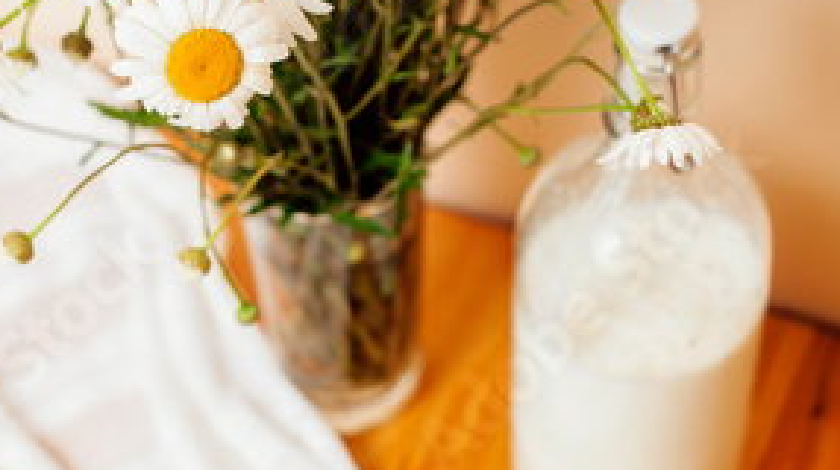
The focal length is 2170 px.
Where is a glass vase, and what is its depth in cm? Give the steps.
Pixel: (345, 304)
Edge pixels: (324, 215), (368, 427)
Size in pixels = √((368 − 324)² + (427 − 215)²) = 217 px
Real size ≈ 9.7 cm
Distance from the camera = focal length × real size / size in pixels = 2170 × 9.7 / 217 = 97.0 cm
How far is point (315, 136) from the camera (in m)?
0.858
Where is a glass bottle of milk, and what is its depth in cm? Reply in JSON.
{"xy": [635, 324], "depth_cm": 86.7}
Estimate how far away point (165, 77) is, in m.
0.719
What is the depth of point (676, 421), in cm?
87.8
